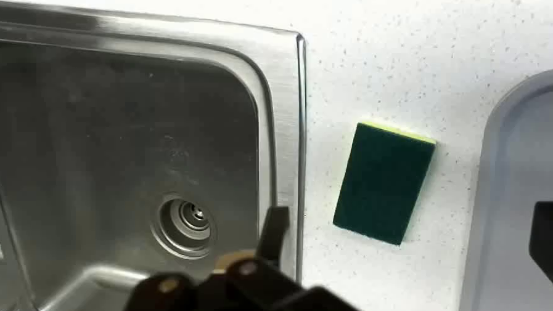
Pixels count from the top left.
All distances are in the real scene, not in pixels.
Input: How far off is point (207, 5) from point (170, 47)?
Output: I get 2.3 inches.
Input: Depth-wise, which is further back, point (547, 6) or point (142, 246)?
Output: point (142, 246)
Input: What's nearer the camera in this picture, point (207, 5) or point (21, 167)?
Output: Point (207, 5) is in front.
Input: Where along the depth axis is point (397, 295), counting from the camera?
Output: The camera is 18.2 inches from point (397, 295).
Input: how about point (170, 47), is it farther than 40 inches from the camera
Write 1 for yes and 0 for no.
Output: 0
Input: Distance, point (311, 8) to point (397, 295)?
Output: It comes to 11.8 inches.
